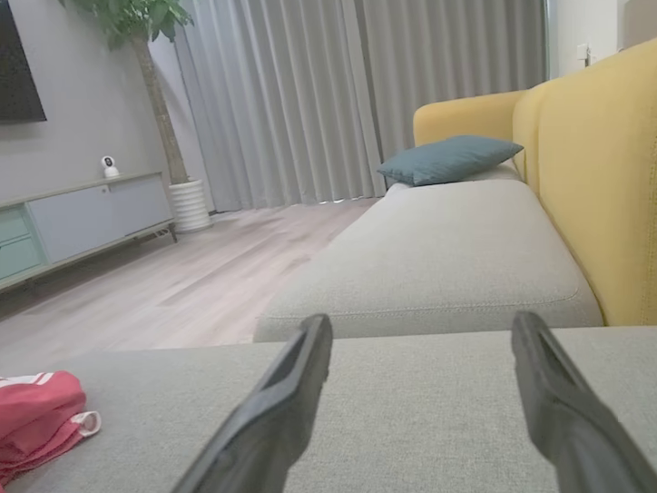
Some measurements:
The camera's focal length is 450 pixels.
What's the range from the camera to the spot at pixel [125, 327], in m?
Maybe 1.866 m.
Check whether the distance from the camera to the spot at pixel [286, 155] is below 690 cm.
Yes.
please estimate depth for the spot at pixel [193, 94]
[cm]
It's 430.3 cm away.
